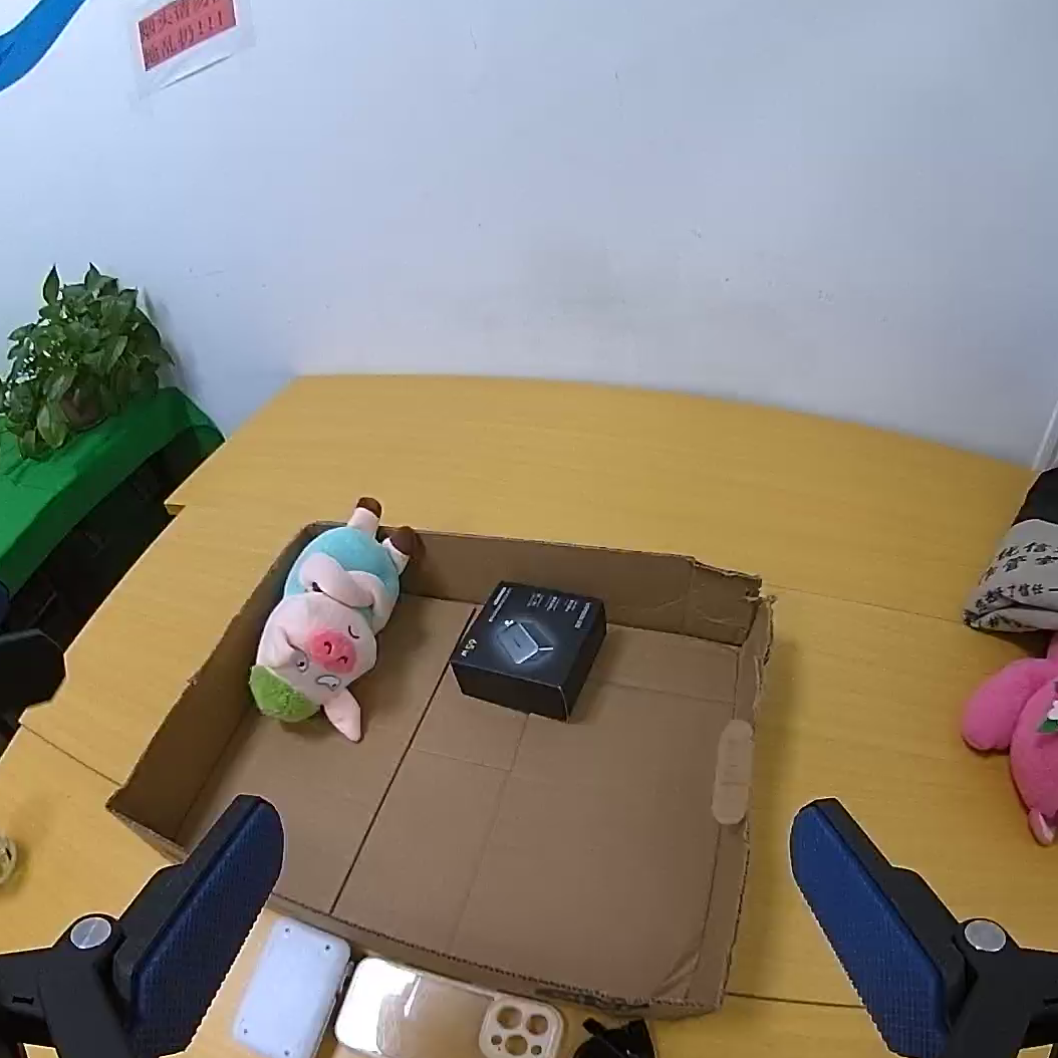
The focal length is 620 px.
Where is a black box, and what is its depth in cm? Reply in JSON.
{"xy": [525, 650], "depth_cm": 49.7}
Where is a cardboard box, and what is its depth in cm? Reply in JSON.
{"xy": [481, 841], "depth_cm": 43.9}
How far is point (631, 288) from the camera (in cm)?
77.2
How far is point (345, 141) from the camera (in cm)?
67.2
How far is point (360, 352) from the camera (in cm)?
97.2
